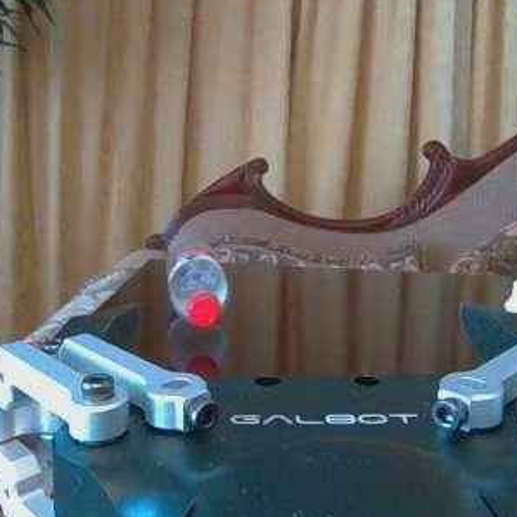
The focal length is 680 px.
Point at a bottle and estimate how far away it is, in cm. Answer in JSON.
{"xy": [197, 279], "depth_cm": 70.9}
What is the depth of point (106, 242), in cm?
273.3
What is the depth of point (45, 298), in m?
2.702
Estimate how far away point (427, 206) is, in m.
2.152
